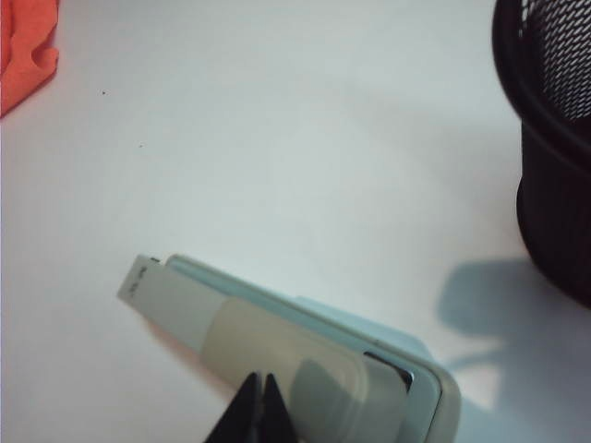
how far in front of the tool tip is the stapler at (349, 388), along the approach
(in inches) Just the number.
0.3
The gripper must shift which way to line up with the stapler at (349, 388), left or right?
right
